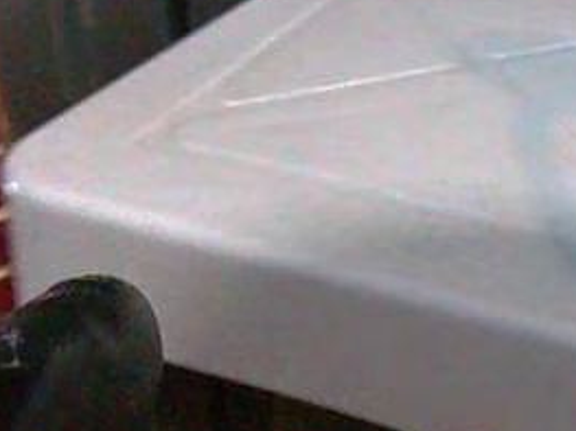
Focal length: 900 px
extra camera distance point (29, 51) compared to point (415, 401):
7.4 centimeters
extra camera distance point (196, 99) compared to point (84, 215):
4.8 centimeters
extra camera distance point (255, 136) compared to point (504, 412):
5.7 centimeters
point (84, 215) / point (415, 401) distance:
8.8 centimeters
